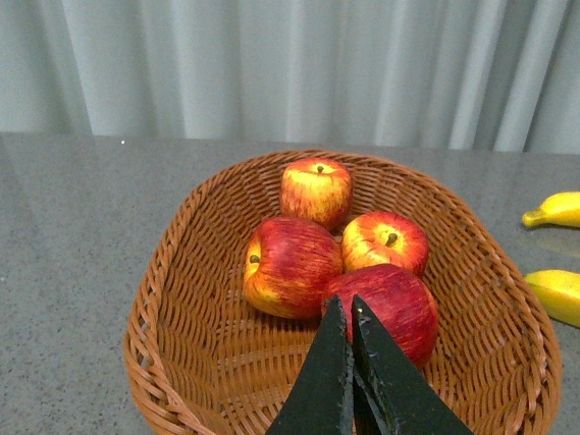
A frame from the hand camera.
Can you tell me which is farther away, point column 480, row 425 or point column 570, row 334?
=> point column 570, row 334
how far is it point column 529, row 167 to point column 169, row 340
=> 0.567 m
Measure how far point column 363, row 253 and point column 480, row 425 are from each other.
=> 0.122 m
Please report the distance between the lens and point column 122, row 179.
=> 0.520 m
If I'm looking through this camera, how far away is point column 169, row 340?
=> 0.229 m
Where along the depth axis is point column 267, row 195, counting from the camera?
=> 0.418 m
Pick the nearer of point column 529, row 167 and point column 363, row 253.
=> point column 363, row 253
